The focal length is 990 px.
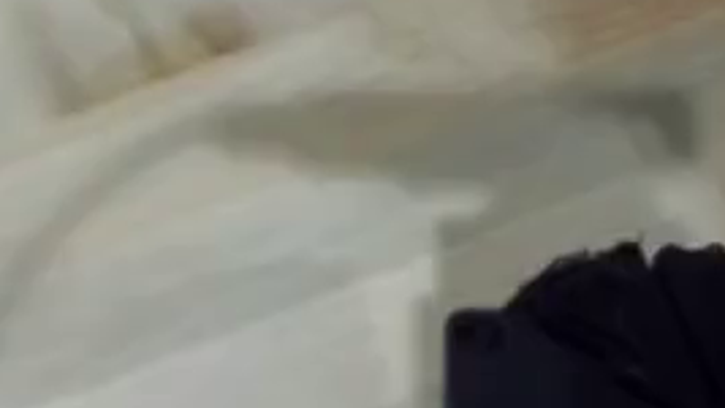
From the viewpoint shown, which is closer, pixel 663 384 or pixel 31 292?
pixel 663 384

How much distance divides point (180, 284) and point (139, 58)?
0.08m

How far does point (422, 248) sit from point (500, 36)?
8.2 cm

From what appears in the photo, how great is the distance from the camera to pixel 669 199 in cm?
35.4

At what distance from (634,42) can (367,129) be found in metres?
0.10

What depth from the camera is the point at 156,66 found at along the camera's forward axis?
35.8cm

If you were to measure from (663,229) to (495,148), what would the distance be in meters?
0.07

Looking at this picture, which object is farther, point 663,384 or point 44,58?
point 44,58

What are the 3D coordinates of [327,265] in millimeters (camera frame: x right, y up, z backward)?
(-12, -22, -357)

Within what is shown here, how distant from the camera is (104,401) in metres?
0.36

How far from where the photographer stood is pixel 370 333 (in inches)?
14.07

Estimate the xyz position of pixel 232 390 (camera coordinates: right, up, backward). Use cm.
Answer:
(-4.6, -6.7, -35.9)

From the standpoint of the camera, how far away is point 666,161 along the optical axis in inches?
13.92

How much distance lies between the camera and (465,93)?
0.35 metres

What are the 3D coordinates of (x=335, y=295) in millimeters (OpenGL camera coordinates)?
(-9, -33, -357)

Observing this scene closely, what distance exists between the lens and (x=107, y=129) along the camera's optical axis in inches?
14.12

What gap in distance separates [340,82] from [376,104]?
0.01m

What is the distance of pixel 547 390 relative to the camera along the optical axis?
0.15 metres

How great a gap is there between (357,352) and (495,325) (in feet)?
0.66

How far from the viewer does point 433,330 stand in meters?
0.36

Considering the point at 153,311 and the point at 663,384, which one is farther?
the point at 153,311
